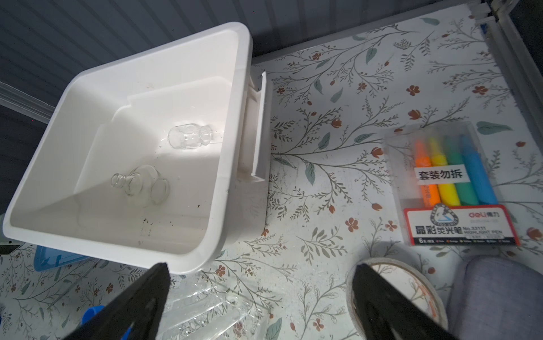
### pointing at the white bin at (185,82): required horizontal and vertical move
left by 11.2 cm and up by 6.3 cm

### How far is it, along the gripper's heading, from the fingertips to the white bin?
25.3 cm

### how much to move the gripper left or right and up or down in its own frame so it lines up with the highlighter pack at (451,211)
right by 21.7 cm and down by 5.3 cm

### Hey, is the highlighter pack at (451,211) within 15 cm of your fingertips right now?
no

